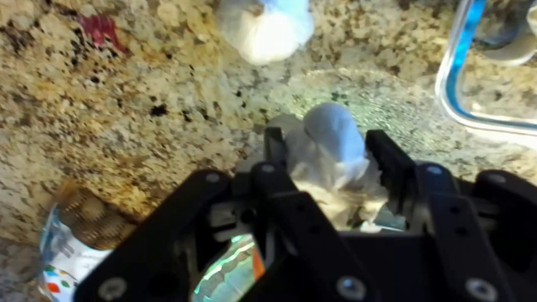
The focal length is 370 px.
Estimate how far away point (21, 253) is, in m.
0.49
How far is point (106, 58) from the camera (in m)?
0.30
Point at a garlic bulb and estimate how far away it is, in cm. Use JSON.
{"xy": [264, 16], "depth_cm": 20.6}
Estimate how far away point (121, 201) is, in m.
0.40
